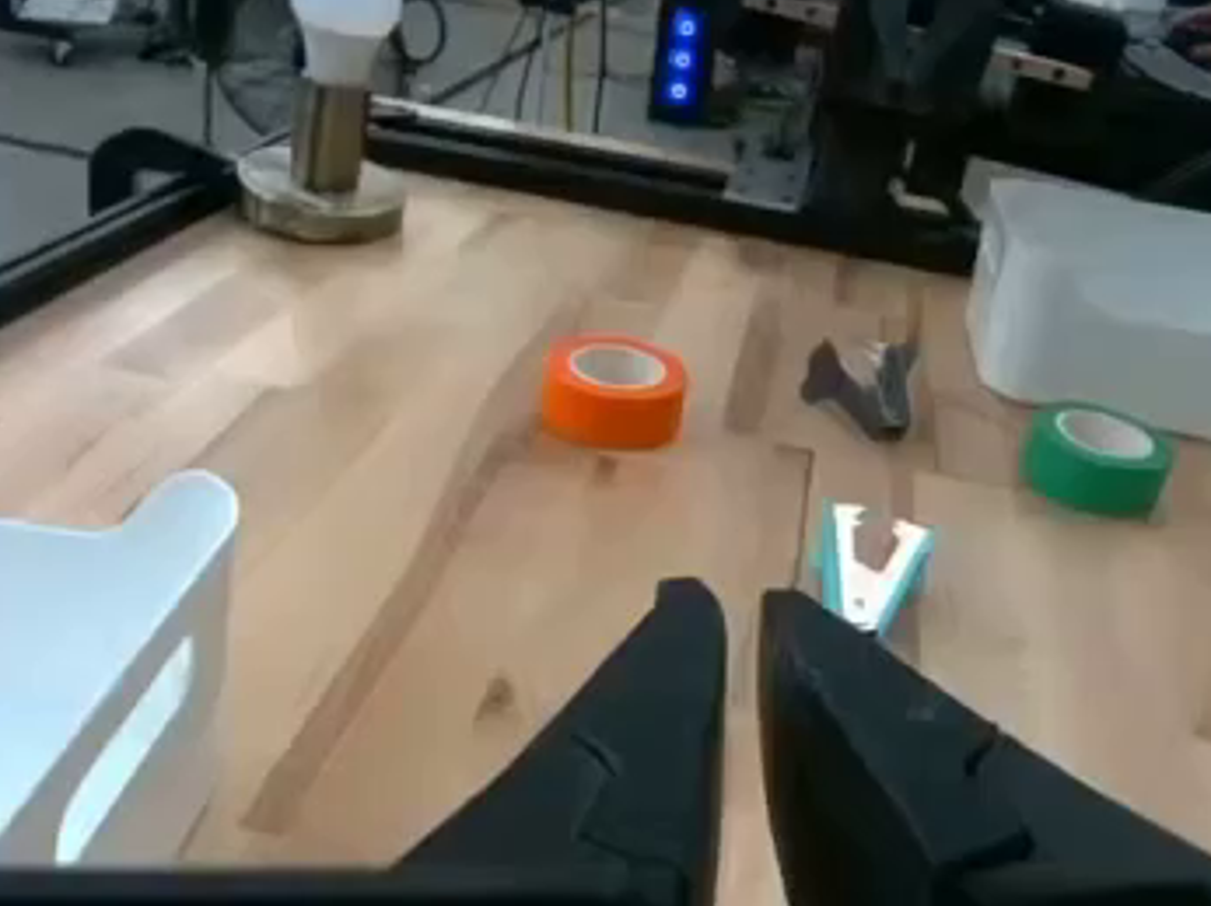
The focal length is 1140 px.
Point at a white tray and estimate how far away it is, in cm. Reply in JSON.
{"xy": [1121, 267], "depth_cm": 69.1}
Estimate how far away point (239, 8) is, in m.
3.188
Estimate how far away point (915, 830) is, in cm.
6.3
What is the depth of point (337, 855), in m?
0.301
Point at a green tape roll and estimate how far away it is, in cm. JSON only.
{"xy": [1097, 459], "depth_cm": 48.9}
